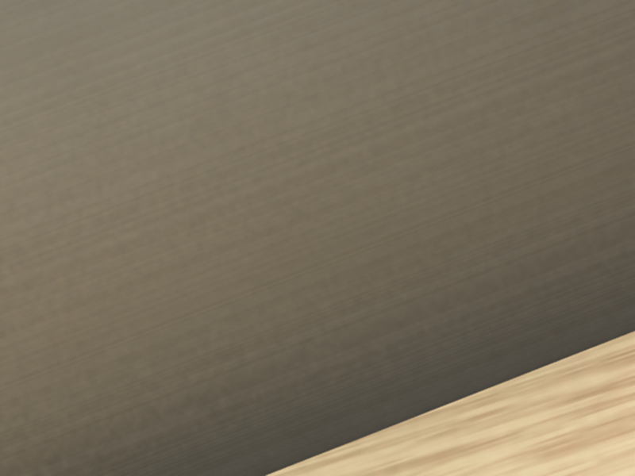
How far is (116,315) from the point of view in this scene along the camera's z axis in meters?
0.35

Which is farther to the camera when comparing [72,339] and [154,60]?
[72,339]

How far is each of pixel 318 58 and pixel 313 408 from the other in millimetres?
117

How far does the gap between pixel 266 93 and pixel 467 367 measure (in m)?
0.12

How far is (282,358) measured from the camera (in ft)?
1.24

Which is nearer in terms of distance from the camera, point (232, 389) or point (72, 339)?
point (72, 339)

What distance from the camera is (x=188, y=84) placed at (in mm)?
319

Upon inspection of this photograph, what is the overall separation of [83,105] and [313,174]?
6.4 cm

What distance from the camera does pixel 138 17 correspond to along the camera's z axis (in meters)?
0.31

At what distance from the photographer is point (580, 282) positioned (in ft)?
1.28

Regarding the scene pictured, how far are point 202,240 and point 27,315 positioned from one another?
0.05 meters

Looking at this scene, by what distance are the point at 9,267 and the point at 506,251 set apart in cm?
14.0

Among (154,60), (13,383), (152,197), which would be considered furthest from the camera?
(13,383)

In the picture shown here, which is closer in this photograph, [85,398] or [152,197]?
[152,197]

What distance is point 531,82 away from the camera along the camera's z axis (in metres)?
0.34

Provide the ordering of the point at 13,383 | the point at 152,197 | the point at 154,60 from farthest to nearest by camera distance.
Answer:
the point at 13,383 → the point at 152,197 → the point at 154,60

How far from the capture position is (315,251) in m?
0.36

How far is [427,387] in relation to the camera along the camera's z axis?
39.8 centimetres

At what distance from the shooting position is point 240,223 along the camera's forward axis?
34.6 centimetres

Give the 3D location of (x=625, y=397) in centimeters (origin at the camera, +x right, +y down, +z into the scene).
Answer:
(9.2, 4.8, 38.8)

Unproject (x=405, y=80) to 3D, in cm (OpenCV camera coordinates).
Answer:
(2.3, -4.1, 33.4)

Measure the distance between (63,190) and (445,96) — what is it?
0.334 feet

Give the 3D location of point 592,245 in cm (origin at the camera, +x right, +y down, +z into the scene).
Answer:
(8.1, 0.2, 38.2)
